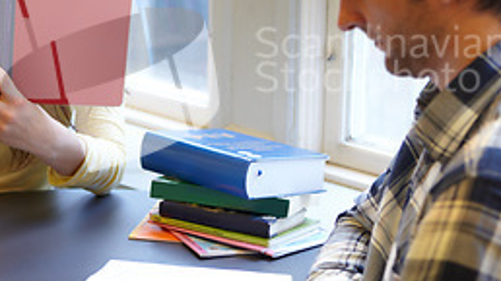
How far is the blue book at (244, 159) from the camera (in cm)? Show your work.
Endpoints: (141, 140), (324, 185)
Real span ~ 28.5 cm
Span in the image = sqrt((324 - 141)**2 + (185 - 140)**2) = 188 px
Focal length ~ 1020 px
Depth = focal length * real span / span in the image = 1020 * 28.5 / 188 = 154.6 cm
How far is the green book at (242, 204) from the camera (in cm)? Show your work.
Endpoints: (149, 191), (308, 204)
Real span ~ 24.2 cm
Span in the image = sqrt((308 - 149)**2 + (204 - 191)**2) = 160 px
Depth = focal length * real span / span in the image = 1020 * 24.2 / 160 = 154.3 cm
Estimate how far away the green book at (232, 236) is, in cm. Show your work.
Endpoints: (152, 222), (325, 231)
Real span ~ 26.1 cm
Span in the image = sqrt((325 - 152)**2 + (231 - 222)**2) = 173 px
Depth = focal length * real span / span in the image = 1020 * 26.1 / 173 = 153.9 cm
